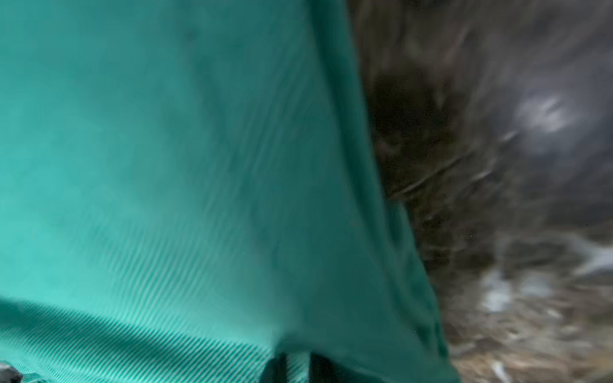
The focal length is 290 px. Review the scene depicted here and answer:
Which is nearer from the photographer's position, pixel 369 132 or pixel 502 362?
pixel 369 132

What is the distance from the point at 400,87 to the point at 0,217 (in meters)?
0.115

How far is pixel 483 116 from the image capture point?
0.202 feet

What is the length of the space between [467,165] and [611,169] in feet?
0.083

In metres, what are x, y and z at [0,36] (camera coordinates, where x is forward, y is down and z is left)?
(0.056, -0.029, 0.061)

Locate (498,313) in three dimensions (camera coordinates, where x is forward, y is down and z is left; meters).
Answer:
(0.087, 0.034, -0.057)

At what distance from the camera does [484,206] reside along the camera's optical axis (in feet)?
0.234

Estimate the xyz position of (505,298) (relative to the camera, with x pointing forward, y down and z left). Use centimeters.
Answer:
(8.4, 2.8, -5.6)

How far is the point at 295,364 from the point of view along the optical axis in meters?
0.096

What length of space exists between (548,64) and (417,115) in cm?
2.3

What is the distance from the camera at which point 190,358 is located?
11.1 cm

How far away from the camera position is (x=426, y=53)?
0.059 m

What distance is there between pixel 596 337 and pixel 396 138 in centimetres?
7.7

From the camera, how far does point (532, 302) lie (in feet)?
0.269

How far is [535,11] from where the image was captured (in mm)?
51

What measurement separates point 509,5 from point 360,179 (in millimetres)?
40

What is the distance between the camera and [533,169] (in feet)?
0.210

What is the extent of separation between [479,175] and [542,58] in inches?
0.93

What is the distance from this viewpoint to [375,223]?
0.077 m

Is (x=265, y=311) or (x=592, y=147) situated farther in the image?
(x=265, y=311)

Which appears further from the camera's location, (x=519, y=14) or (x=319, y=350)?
(x=319, y=350)
